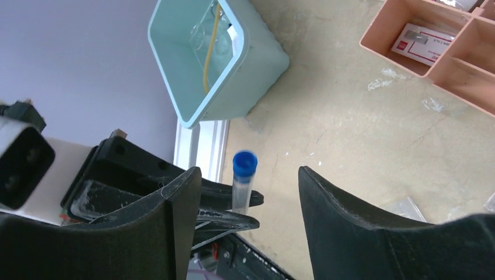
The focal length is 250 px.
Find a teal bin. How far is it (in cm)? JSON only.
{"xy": [257, 64], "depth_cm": 40.2}
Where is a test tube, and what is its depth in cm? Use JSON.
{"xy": [244, 160], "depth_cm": 13.5}
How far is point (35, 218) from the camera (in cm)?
16.1
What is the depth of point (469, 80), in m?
0.282
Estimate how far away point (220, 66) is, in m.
0.590
